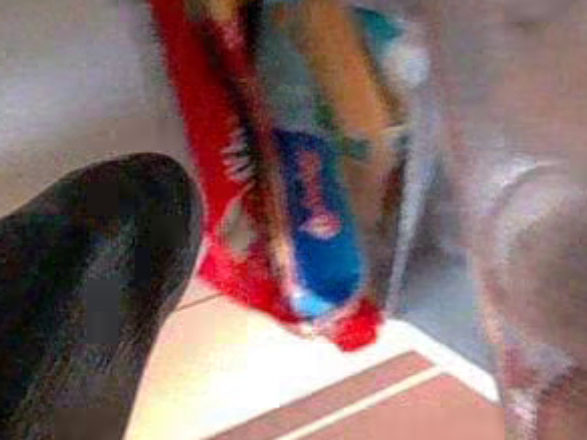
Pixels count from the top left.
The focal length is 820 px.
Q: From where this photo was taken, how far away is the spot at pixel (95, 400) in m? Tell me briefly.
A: The depth of the spot at pixel (95, 400) is 0.079 m.
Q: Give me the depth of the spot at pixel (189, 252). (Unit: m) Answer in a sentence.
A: Relative to the camera, the spot at pixel (189, 252) sits at a depth of 0.107 m.
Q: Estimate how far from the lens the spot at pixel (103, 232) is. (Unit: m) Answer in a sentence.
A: The range from the camera to the spot at pixel (103, 232) is 0.080 m.
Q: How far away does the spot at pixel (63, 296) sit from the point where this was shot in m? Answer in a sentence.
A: Judging by eye, the spot at pixel (63, 296) is 0.072 m from the camera.
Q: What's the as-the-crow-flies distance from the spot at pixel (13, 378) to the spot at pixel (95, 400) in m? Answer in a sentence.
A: The distance of the spot at pixel (13, 378) from the spot at pixel (95, 400) is about 0.014 m.
